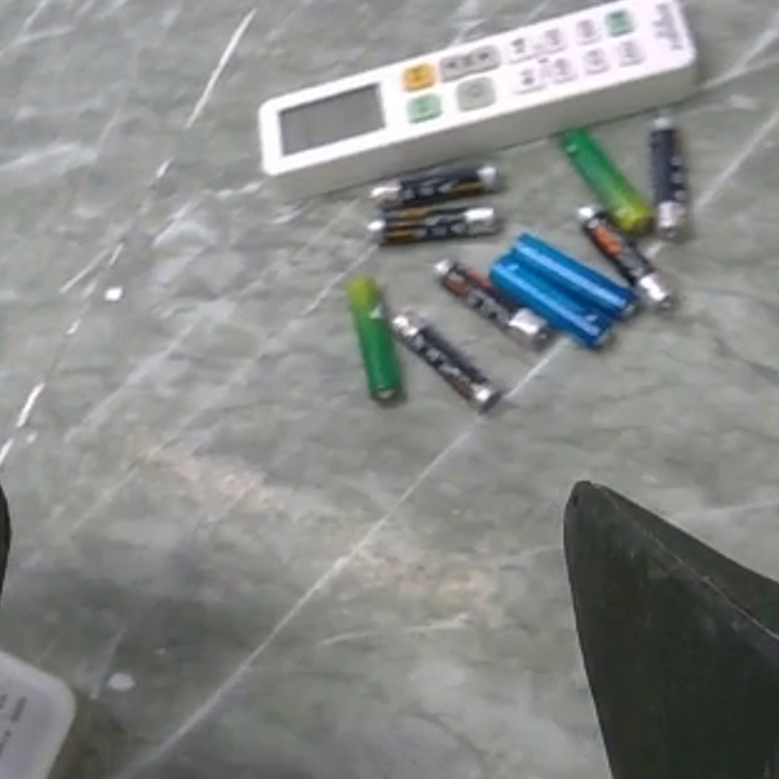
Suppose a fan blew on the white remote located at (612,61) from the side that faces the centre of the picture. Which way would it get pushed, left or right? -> Right.
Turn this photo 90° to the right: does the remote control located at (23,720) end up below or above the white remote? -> Above.
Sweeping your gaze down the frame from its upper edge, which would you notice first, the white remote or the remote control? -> The white remote.
